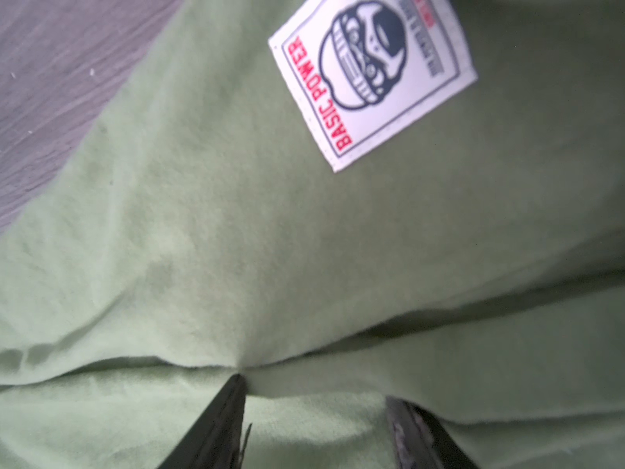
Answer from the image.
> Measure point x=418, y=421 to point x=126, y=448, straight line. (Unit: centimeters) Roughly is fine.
17 cm
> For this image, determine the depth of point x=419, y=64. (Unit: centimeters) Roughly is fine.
6 cm
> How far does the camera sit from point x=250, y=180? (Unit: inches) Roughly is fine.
3 in
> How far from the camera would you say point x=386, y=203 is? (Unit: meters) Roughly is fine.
0.08 m
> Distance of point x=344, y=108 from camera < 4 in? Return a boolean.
true
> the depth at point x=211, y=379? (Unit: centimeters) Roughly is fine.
11 cm
